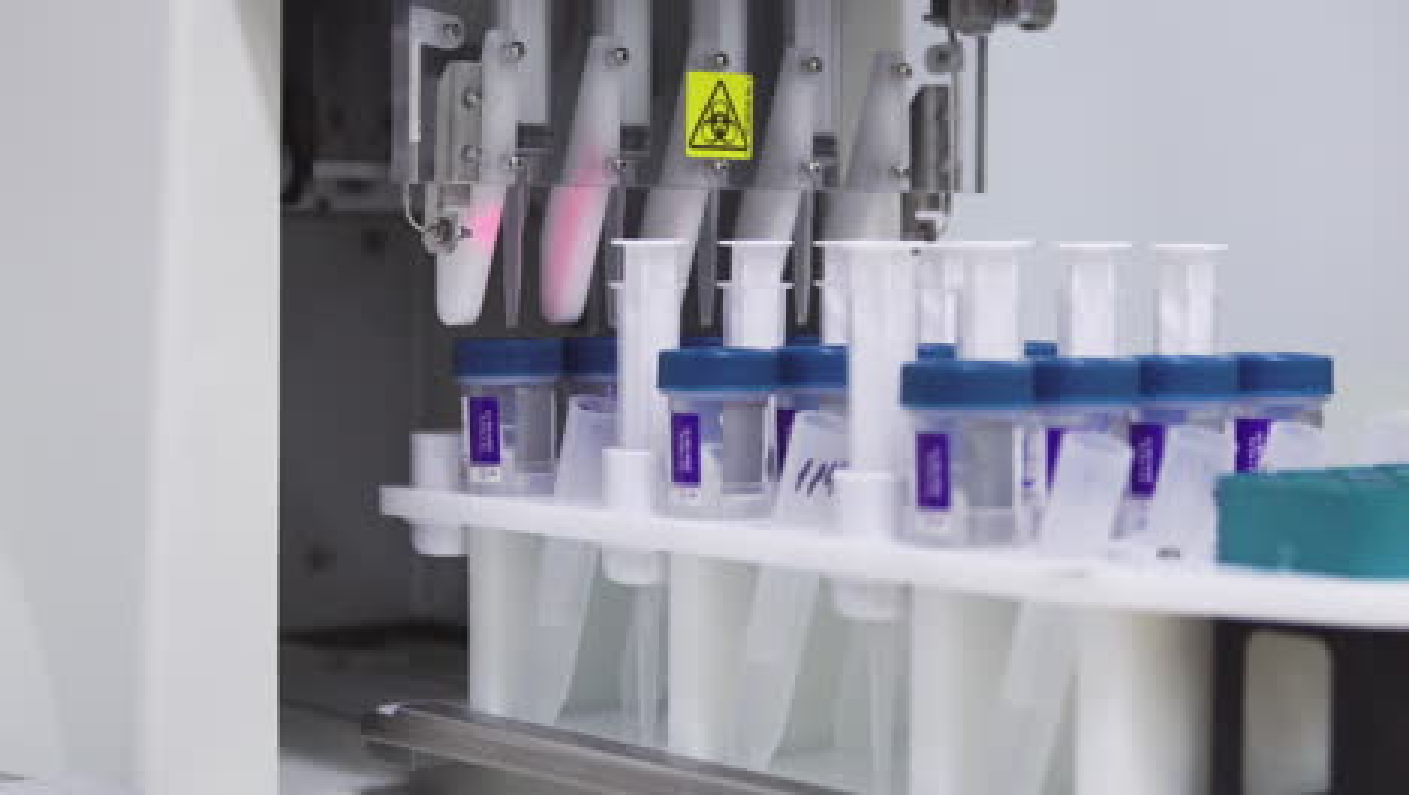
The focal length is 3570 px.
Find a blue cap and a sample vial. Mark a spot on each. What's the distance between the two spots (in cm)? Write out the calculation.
Blue cap: at (967, 383), depth: about 90.4 cm
Sample vial: at (967, 450), depth: about 91.2 cm
Offset across the image: about 1.7 cm
Depth offset = 91.2 - 90.4 = 0.8 cm
Straight-line distance = sqrt(offset across the image^2 + depth offset^2) = sqrt(1.7^2 + 0.8^2) = 1.9 cm
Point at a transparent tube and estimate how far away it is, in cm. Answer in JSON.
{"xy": [877, 344], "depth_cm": 95.2}
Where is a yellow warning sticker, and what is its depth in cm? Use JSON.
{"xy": [721, 115], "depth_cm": 112.5}
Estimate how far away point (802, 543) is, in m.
0.944
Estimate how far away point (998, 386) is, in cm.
90.6
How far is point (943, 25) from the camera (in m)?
1.170
